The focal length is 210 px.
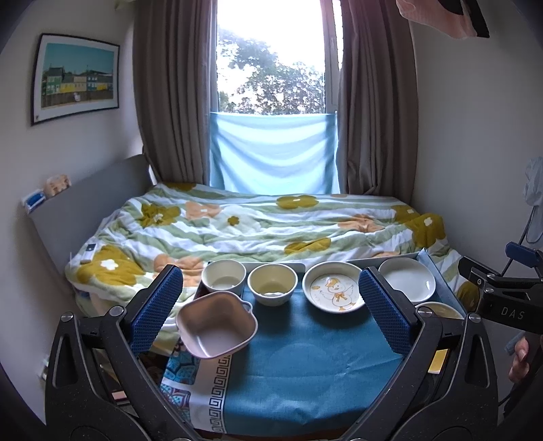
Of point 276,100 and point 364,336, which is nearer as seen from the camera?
point 364,336

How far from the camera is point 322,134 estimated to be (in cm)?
158.1

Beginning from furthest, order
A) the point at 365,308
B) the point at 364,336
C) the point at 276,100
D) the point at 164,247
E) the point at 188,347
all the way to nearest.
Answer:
the point at 276,100 → the point at 164,247 → the point at 365,308 → the point at 364,336 → the point at 188,347

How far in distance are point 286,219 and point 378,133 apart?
93.8cm

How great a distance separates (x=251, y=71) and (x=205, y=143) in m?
0.697

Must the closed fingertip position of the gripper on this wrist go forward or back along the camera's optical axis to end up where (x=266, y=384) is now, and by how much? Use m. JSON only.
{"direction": "forward", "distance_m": 0.152}

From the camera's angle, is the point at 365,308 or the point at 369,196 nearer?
the point at 365,308

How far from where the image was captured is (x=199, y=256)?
0.940 m

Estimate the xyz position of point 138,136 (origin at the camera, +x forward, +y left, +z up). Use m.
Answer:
(1.417, 1.109, 0.608)

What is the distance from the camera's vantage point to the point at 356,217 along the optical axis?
1174 mm

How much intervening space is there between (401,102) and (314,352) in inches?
65.35

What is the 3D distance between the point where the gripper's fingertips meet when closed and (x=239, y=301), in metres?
0.325

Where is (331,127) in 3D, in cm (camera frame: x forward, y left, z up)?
(154.9, -48.2, 66.0)

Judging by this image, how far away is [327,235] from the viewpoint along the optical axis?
3.404 ft

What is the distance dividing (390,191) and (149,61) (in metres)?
2.187

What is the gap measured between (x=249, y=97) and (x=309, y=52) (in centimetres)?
63.9

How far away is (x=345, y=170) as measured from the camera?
1.584 metres

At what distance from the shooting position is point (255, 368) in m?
0.315

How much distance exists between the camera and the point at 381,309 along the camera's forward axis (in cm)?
7.9

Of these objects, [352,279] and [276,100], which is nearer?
[352,279]

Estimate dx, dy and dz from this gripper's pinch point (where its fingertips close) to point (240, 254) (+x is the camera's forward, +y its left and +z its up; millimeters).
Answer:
(835, 148, -178)

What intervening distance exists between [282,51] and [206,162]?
1.111 m

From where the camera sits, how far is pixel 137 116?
4.194 feet

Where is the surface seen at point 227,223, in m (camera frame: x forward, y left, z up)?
(1.162, 0.251, -0.081)

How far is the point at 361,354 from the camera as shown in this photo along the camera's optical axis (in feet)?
1.062

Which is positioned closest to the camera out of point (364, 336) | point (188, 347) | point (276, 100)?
point (188, 347)

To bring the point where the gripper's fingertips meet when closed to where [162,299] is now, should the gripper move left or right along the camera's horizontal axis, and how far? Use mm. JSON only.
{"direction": "left", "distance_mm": 53}
